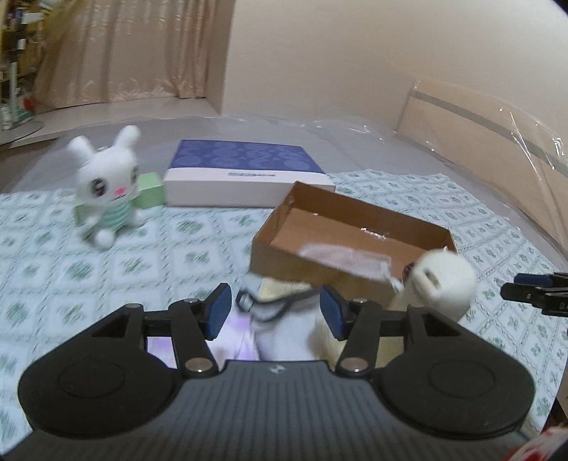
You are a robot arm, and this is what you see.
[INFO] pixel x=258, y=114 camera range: 127 cm
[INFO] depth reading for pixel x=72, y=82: 126 cm
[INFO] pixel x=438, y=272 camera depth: 17 cm
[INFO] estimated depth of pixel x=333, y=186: 55 cm
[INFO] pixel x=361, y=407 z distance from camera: 4 cm
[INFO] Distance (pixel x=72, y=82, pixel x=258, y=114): 145 cm
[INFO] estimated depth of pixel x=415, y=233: 48 cm
